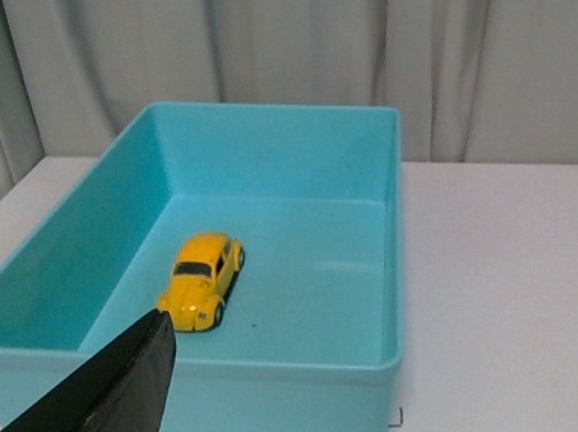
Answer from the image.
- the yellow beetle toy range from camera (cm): 43.4
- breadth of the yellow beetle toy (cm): 4.5
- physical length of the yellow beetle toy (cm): 8.1
